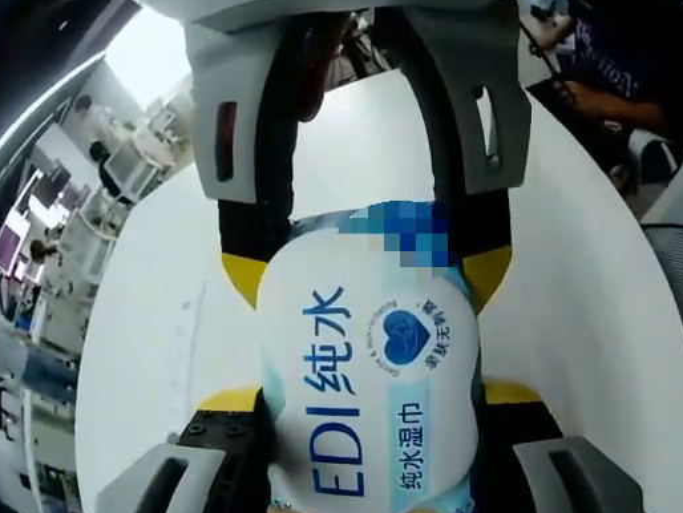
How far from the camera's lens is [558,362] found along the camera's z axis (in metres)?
0.16

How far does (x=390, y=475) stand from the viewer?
0.07 metres

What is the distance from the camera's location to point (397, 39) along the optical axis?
6.3cm

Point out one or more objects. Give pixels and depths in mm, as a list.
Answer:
- white table (164,312): 400 mm

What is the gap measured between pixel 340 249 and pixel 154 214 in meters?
0.77

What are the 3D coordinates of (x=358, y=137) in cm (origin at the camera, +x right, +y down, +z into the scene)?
(2.4, -18.8, 41.8)

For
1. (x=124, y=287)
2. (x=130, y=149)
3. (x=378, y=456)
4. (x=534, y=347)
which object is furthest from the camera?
(x=130, y=149)

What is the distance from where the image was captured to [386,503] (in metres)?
0.07

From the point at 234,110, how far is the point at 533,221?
274mm

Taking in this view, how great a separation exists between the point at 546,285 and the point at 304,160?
0.39 meters

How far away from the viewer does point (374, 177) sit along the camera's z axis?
353mm

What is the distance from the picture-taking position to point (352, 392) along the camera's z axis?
7.9cm

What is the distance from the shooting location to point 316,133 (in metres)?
0.48

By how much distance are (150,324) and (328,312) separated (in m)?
0.47

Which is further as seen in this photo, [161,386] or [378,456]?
[161,386]

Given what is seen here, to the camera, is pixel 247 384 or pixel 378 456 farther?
pixel 247 384

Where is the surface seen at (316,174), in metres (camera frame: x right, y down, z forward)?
(-0.037, -0.121, 0.406)

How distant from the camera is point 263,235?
97mm
